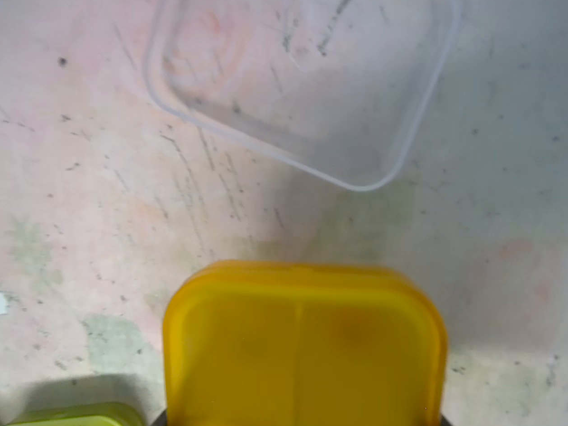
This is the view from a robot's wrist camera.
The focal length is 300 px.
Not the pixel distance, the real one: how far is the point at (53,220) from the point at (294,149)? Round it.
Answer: 11 cm.
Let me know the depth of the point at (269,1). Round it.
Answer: 12 cm.
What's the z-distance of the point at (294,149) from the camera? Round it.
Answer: 12 cm.
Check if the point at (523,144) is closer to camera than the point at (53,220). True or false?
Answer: True.
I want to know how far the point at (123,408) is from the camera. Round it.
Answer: 13 cm.
